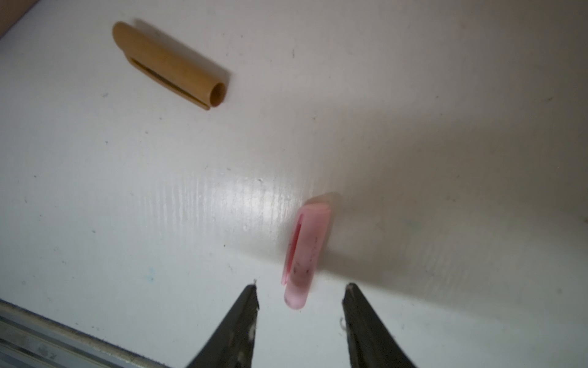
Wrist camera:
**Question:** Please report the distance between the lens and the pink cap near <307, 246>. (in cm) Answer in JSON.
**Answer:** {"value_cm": 11.0}

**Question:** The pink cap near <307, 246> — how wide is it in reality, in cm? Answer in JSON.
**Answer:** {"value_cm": 1.9}

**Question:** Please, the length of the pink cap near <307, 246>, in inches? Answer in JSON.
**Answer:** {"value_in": 2.5}

